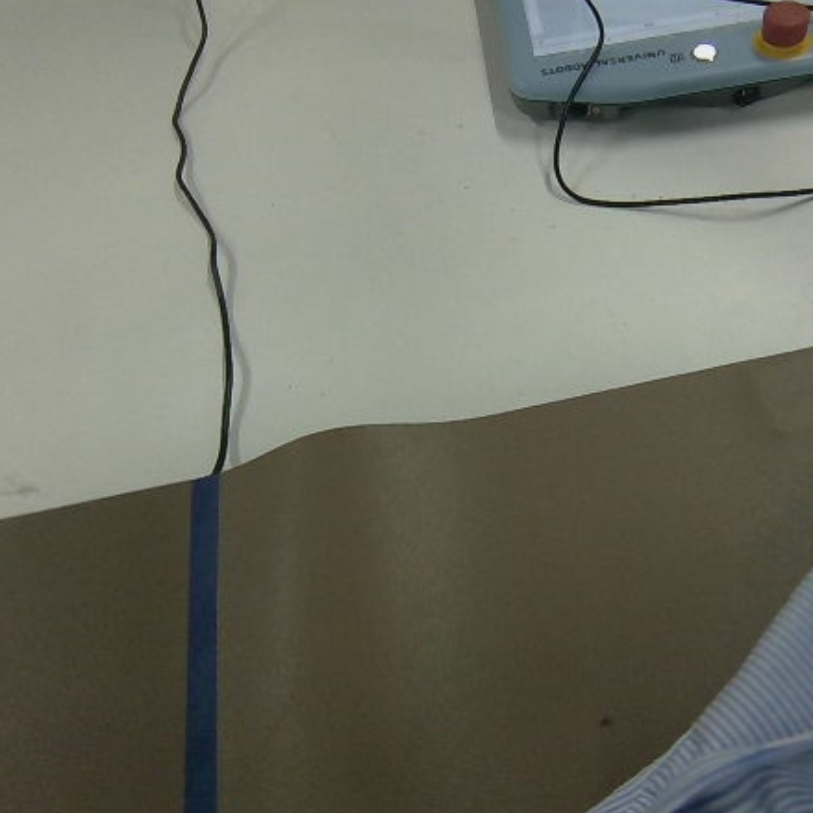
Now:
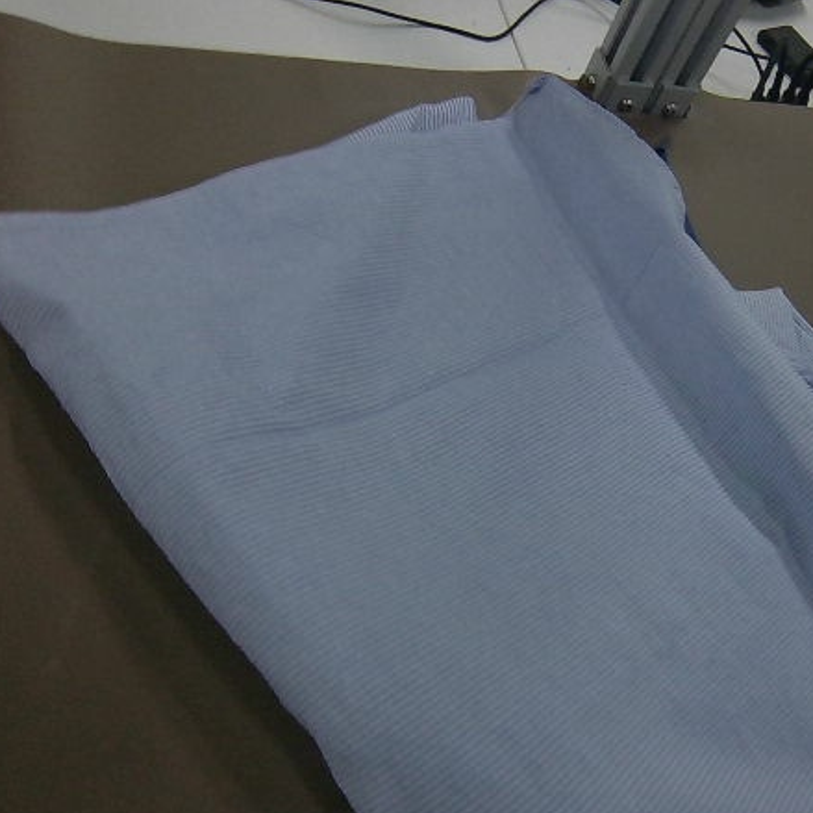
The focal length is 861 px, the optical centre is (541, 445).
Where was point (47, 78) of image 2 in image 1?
[413, 526]
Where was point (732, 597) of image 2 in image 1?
out of view
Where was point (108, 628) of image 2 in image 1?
out of view
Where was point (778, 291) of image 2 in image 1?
out of view
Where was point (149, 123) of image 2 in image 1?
[548, 563]
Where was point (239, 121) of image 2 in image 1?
[668, 522]
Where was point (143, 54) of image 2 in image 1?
[524, 444]
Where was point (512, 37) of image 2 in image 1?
out of view
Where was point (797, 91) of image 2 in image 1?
out of view
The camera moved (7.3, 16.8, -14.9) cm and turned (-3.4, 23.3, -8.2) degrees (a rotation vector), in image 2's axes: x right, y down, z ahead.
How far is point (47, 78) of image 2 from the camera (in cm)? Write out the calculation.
Match in image 1: (413, 526)
Lens distortion: small
Corrected for the turn = (413, 526) rotated by (3.4, -23.3, 8.2) degrees = (2, 433)
Parallax in y = 433 − 78 = 355 px
Pixels from centre = 433 − 445 = -12 px
Depth = (focal length × move down − pixels from centre × move ahead) ÷ parallax = (861 × 16.8 − (-12) × (-14.9)) ÷ 355 = (14464.8 − 178.8) ÷ 355 = 14286 ÷ 355 = 40.2 cm
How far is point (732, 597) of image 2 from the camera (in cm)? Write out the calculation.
Match in image 1: out of view, so can't triangulate
Estimated depth ≈ 38.7 cm
